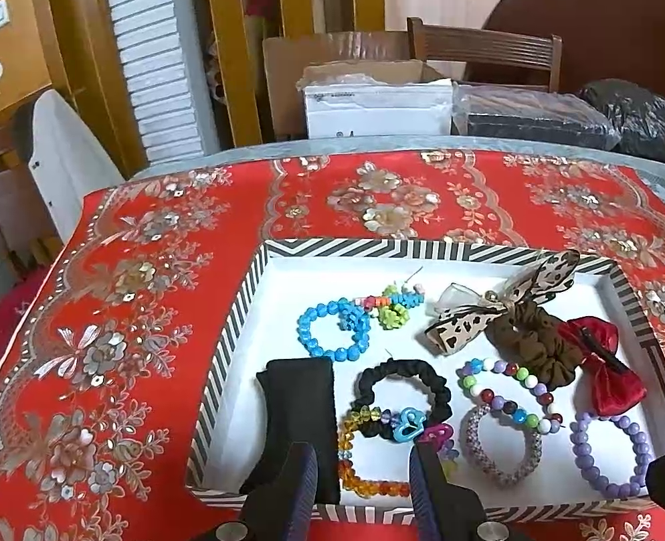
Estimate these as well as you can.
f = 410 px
Between the black scrunchie at (x=403, y=392) and the striped-rim white tray at (x=257, y=301), the one lying at greater depth is the striped-rim white tray.
Measured from the camera, the leopard bow at (x=505, y=301) is 12.2 inches away.
The depth of the red bow at (x=602, y=365) is 10.0 inches.
The black pouch at (x=298, y=422) is at a depth of 9.1 inches.
The camera sees the spot at (x=63, y=203) at a depth of 36.7 inches.
The distance from the camera to the spot at (x=558, y=159) is 21.6 inches.
